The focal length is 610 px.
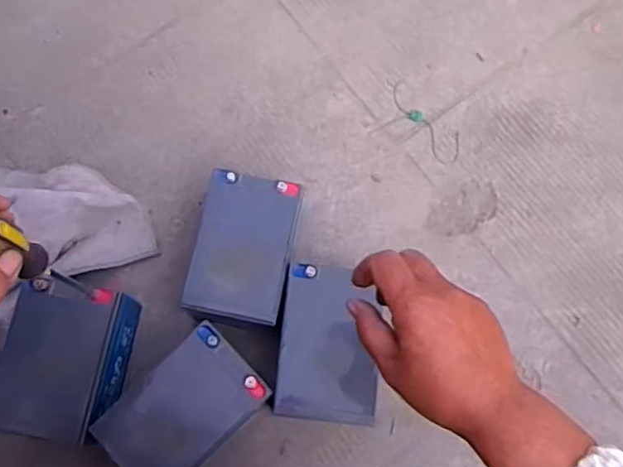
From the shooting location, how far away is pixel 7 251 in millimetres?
360

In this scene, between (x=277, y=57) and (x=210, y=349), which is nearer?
(x=210, y=349)

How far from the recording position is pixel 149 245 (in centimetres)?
70.3

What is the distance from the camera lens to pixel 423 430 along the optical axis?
0.66 metres

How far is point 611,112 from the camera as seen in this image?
2.516 feet

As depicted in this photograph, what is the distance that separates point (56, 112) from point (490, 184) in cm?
53.3

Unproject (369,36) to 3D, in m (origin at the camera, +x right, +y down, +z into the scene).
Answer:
(0.074, -0.253, 0.782)

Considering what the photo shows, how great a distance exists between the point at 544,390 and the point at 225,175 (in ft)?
1.37

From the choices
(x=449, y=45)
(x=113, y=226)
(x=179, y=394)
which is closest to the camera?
(x=179, y=394)

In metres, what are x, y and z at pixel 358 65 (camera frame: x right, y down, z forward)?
(0.059, -0.212, 0.771)

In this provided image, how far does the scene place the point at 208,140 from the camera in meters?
0.74

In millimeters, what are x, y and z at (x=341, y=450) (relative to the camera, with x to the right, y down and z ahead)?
(32, 230, 653)

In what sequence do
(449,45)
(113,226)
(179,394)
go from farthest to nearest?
(449,45) → (113,226) → (179,394)

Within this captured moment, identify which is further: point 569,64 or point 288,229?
point 569,64

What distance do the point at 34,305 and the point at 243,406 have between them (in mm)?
226

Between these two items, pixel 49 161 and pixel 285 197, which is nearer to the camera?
pixel 285 197

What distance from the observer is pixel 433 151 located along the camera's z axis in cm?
74.7

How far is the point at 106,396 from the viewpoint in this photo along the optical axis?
2.012 ft

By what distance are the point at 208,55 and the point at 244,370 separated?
0.41m

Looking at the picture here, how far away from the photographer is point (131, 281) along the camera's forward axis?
0.69m

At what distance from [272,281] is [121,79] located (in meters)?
0.34

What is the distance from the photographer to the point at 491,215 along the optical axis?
73.1 centimetres

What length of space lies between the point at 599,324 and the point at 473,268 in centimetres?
15.1
